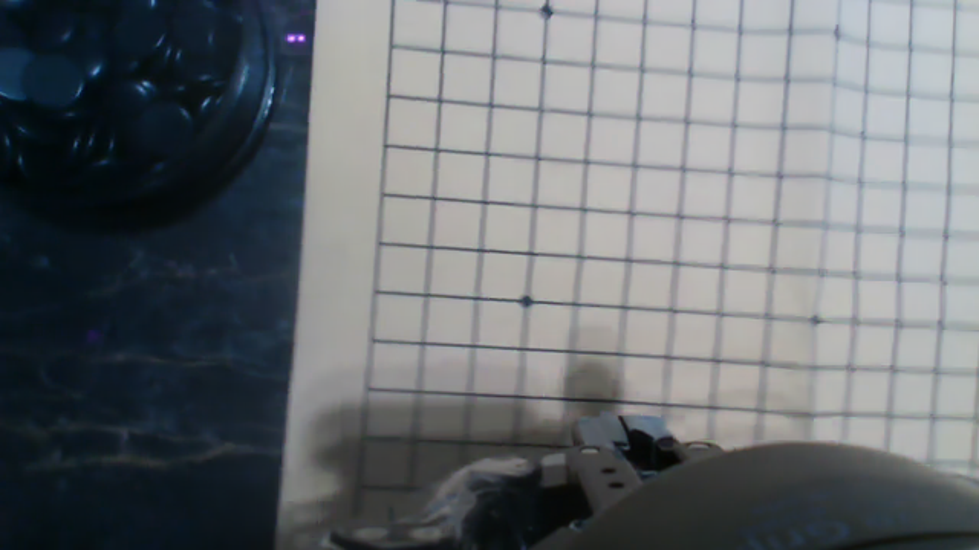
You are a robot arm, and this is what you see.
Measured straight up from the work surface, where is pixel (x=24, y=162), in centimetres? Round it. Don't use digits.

five centimetres

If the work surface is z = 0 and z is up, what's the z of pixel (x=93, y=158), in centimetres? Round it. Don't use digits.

four centimetres

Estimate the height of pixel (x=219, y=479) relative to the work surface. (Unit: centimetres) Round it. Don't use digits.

zero centimetres

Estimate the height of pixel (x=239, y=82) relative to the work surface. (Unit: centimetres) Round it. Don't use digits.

five centimetres

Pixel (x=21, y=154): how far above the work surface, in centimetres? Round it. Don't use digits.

five centimetres

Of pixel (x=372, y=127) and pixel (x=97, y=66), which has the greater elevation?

pixel (x=97, y=66)

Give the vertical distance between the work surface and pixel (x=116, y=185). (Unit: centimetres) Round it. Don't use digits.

four centimetres

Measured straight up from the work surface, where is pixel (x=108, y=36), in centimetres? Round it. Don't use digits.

four centimetres

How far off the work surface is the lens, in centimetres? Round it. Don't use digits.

thirty-two centimetres

